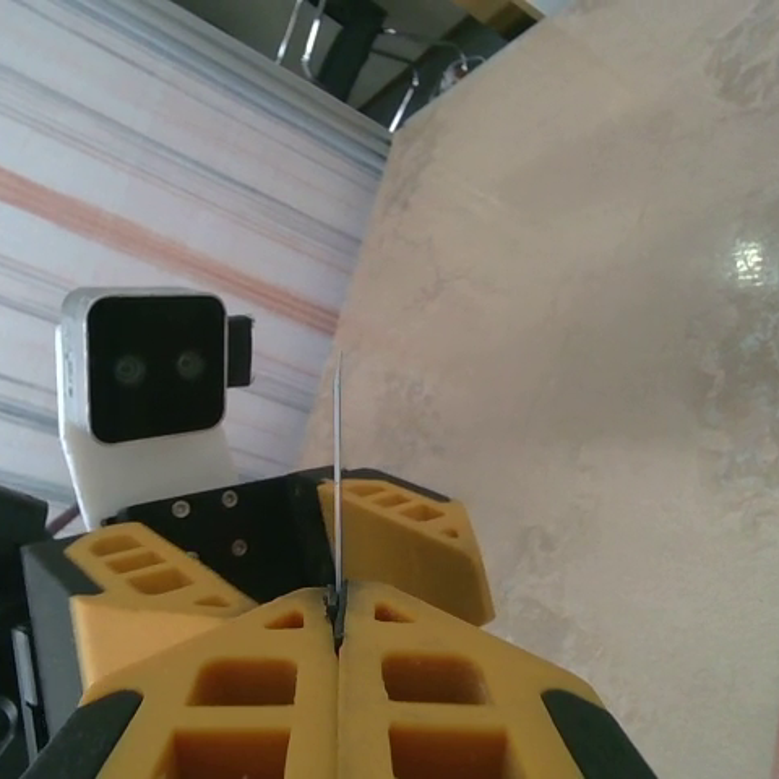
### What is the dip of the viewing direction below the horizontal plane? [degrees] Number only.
28

